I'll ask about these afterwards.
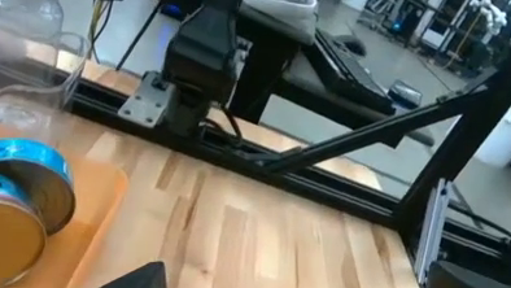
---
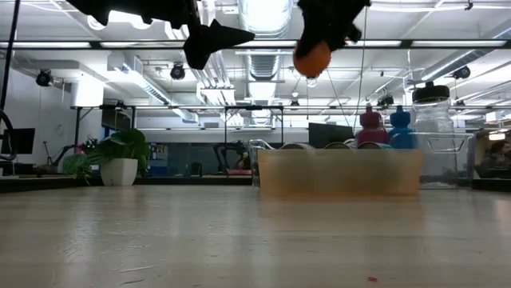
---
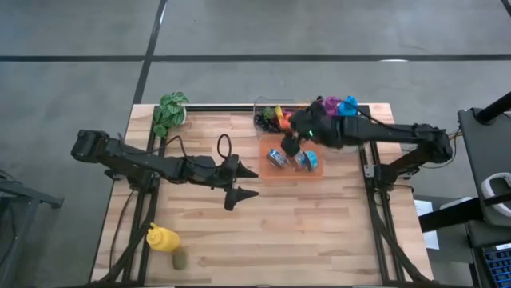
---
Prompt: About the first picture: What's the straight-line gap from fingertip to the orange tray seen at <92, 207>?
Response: About 337 mm

